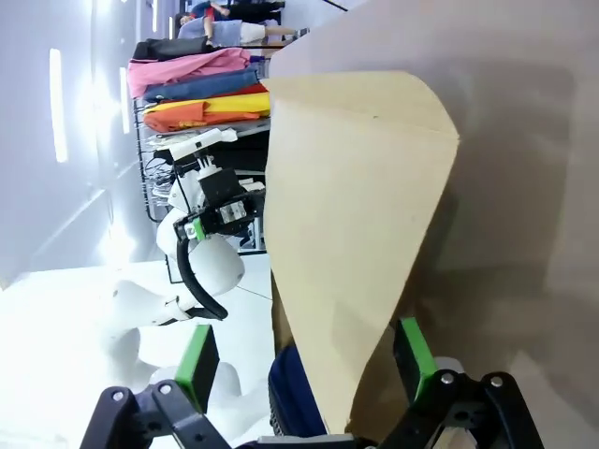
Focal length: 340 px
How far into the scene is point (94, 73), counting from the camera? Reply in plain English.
From where the picture was taken, point (94, 73) is about 126.2 in away.
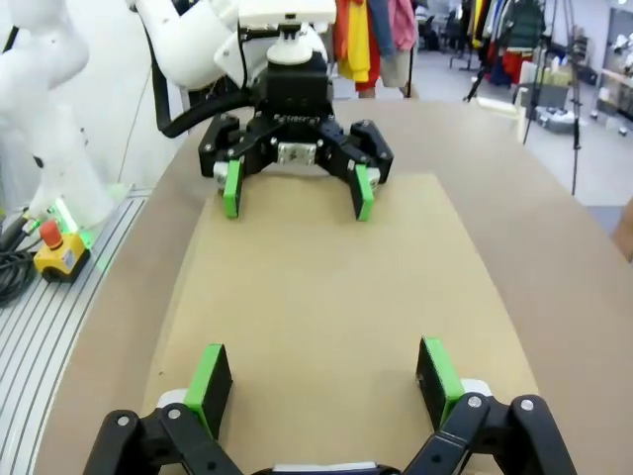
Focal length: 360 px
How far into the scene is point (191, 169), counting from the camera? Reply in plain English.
From where the picture was taken, point (191, 169) is about 19.9 in away.
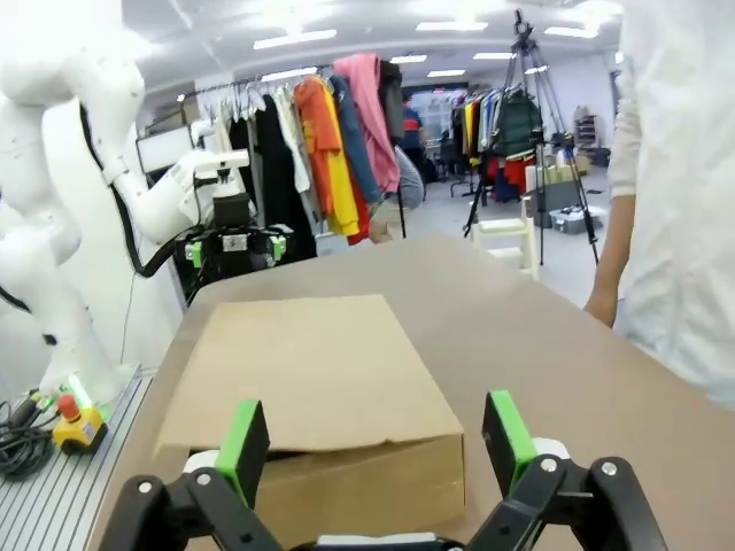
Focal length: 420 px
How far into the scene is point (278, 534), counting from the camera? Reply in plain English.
From where the picture was taken, point (278, 534) is about 9.6 in away.
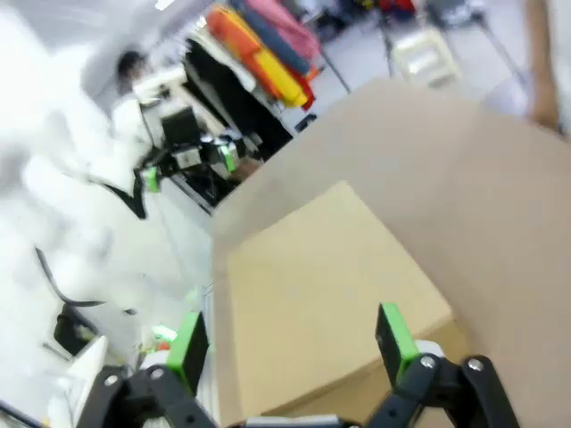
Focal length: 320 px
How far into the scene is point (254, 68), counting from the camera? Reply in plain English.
From where the picture was taken, point (254, 68) is about 63.6 in away.
